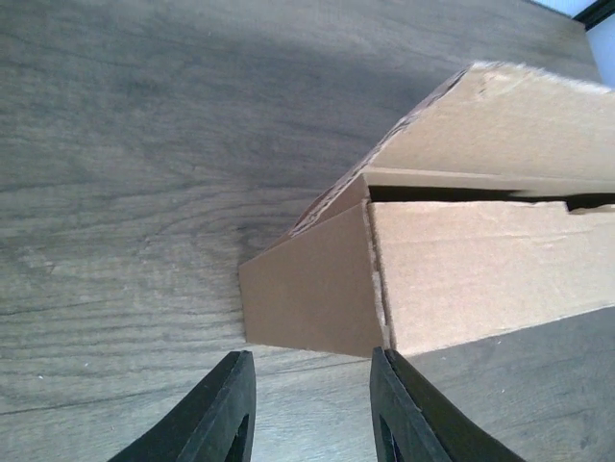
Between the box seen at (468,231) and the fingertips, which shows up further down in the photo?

The fingertips.

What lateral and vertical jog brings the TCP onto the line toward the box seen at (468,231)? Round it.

Right by 3 in / up by 0 in.

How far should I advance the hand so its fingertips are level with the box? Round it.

Approximately 3 in.

